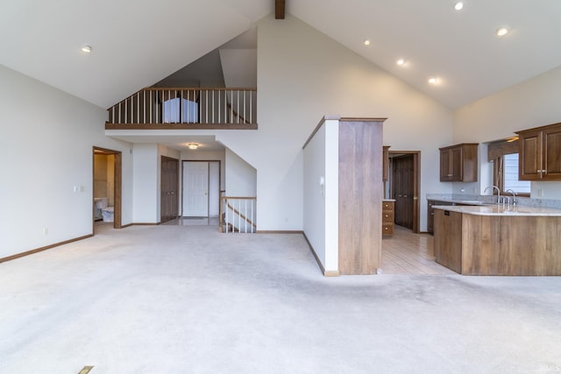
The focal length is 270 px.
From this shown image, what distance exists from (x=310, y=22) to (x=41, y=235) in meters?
6.95

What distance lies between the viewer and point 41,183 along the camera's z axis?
15.4ft

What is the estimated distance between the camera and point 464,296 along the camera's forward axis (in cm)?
284

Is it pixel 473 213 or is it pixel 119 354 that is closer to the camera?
pixel 119 354

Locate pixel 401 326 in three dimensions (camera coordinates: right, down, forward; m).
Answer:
(1.01, 1.16, 2.23)

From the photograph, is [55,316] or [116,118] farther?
[116,118]

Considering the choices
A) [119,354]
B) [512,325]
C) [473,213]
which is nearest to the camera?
[119,354]

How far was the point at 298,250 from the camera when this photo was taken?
4898mm

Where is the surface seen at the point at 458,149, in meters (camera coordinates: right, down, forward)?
(3.89, -0.83, 5.85)

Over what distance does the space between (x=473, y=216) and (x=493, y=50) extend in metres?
2.83

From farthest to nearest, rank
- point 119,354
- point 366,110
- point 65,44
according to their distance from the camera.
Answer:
1. point 366,110
2. point 65,44
3. point 119,354

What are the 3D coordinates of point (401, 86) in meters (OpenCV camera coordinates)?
(2.92, -2.44, 6.47)

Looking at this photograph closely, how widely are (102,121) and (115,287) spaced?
4.82 meters

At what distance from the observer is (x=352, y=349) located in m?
1.93

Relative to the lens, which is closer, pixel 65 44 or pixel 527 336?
pixel 527 336

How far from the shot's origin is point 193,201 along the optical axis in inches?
376

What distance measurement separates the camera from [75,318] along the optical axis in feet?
7.72

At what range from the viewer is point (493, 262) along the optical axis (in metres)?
3.52

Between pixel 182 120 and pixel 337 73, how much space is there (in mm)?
3906

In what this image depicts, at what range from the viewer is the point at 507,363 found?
1768 millimetres

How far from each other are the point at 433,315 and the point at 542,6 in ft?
13.3

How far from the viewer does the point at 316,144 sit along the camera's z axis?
424 centimetres

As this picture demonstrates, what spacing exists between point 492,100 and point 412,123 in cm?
159
